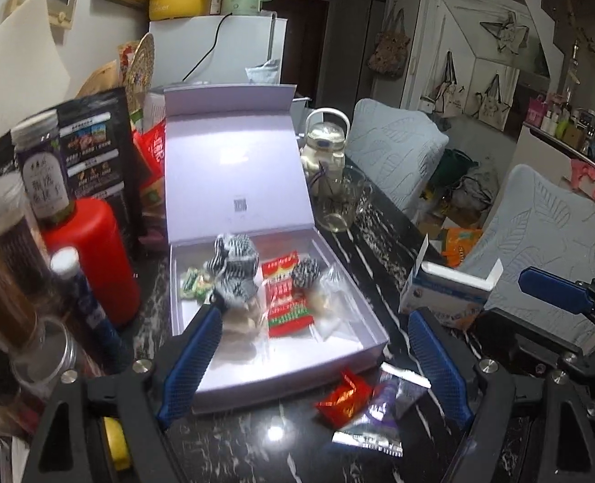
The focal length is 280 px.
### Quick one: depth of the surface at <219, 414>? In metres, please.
0.248 m

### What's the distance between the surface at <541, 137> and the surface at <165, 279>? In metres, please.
1.885 m

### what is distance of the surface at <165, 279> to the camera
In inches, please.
15.5 in

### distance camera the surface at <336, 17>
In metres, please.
2.769 m

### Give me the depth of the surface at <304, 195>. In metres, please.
0.441 m

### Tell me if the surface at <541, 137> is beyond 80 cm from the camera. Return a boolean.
true

